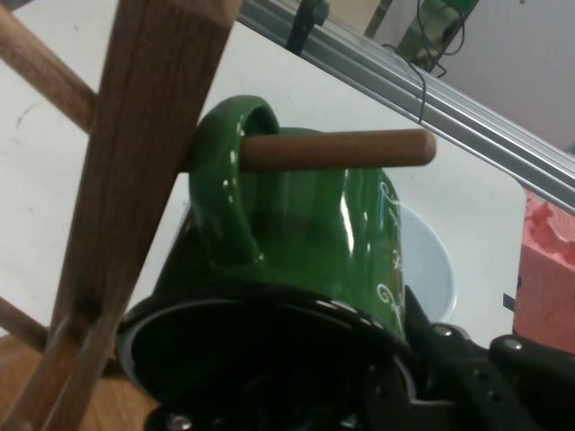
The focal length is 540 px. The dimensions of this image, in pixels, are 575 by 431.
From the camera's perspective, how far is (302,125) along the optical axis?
0.630 metres

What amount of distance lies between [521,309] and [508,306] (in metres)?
0.706

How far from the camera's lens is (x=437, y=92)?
2.905 ft

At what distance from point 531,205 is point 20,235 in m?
0.978

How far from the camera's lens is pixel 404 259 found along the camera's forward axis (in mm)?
483

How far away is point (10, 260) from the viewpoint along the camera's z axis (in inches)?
15.99

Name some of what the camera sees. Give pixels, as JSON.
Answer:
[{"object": "post", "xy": [136, 180]}]

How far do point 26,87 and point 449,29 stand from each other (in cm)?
77.0

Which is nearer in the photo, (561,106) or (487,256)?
(487,256)

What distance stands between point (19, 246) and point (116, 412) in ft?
0.499

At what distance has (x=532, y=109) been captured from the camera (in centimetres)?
105.2

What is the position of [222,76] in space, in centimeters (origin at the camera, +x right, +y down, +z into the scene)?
(-7.7, -16.1, 63.6)

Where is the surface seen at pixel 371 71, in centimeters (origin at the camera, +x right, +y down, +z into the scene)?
(13.7, -23.6, 89.4)

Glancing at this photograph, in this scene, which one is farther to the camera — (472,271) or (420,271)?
(472,271)

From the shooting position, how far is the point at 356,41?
0.903 metres

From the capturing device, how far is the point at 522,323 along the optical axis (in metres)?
1.223

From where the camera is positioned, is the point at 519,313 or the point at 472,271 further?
the point at 519,313

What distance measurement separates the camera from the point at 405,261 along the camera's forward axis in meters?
0.482
